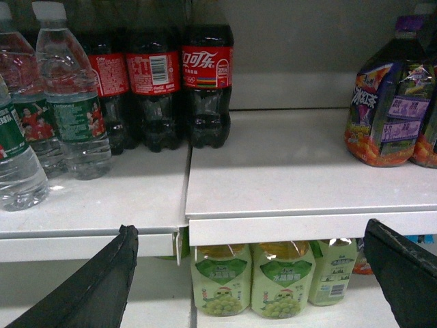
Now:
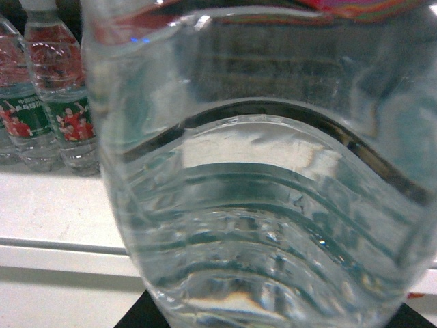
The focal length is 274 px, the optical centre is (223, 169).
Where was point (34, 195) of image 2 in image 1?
out of view
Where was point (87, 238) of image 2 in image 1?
[48, 226]
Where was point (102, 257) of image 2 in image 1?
[63, 241]
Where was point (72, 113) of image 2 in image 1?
[30, 113]
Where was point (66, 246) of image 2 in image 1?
[26, 236]
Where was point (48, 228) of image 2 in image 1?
[8, 222]
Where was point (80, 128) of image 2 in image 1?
[38, 128]
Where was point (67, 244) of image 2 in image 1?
[28, 233]
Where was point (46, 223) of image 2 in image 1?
[5, 218]
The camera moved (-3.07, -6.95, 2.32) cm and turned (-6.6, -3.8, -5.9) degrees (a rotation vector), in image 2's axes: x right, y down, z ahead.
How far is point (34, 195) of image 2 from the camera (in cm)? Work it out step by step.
Match in image 1: out of view, so can't triangulate
Depth ≈ 35.7 cm
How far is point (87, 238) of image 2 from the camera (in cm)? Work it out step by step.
Match in image 1: (48, 226)
Lens distortion: small
Without the rotation = (48, 226) rotated by (6.6, 3.8, 5.9) degrees = (72, 176)
Parallax in y = 176 - 238 = -62 px
Pixels from centre = 176 - 169 = 7 px
Depth = (focal length · move down - pixels from centre · move ahead) / parallax = (274 · (-6.95) - 7 · 2.32) / (-62) = (-1904.3 - 16.24) / (-62) = -1920.54 / (-62) = 31.0 cm
